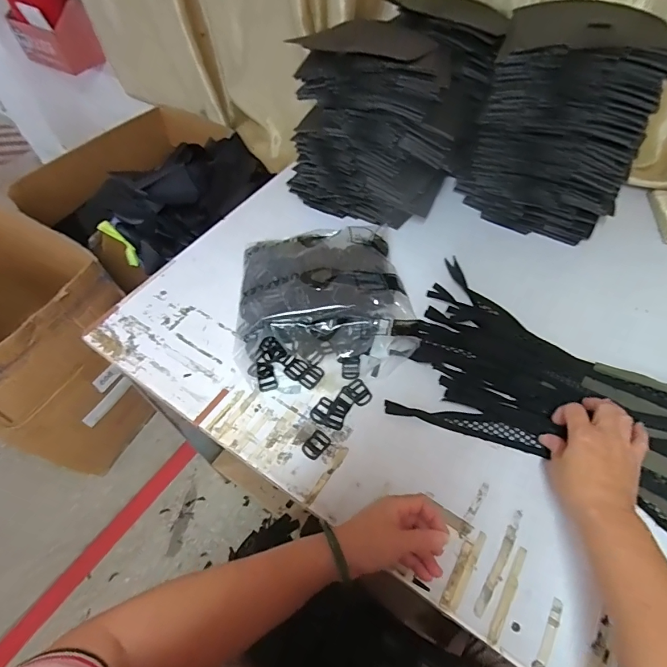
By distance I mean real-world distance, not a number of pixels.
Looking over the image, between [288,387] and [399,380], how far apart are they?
0.159 metres

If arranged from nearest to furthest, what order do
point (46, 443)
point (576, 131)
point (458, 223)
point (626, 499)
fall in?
point (626, 499)
point (576, 131)
point (458, 223)
point (46, 443)

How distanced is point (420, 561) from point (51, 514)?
1258mm

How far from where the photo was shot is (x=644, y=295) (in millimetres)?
651

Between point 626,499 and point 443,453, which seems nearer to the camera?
point 626,499

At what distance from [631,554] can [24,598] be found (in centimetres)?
141.2

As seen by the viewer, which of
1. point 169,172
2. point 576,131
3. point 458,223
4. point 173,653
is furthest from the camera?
point 169,172

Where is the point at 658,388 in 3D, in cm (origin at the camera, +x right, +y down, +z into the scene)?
(40.1, 6.8, 50.7)

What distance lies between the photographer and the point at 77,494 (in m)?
1.238

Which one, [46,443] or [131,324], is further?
[46,443]

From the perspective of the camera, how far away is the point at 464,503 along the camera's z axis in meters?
0.488

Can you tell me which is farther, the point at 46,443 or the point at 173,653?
the point at 46,443

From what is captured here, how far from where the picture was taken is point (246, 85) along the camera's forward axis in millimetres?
1182

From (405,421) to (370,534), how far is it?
16.3 centimetres

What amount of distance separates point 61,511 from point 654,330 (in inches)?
59.86

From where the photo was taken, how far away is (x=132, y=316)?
2.200 feet

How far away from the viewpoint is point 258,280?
64.7 centimetres

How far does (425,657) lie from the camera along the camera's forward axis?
435 millimetres

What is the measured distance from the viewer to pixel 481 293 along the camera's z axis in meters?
0.661

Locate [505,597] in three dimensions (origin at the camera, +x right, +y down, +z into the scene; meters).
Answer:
(0.181, 0.278, 0.432)

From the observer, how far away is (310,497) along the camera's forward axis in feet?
1.640

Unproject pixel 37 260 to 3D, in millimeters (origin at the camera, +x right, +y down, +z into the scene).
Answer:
(-1139, -279, 1578)

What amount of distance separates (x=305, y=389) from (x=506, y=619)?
34.3 centimetres
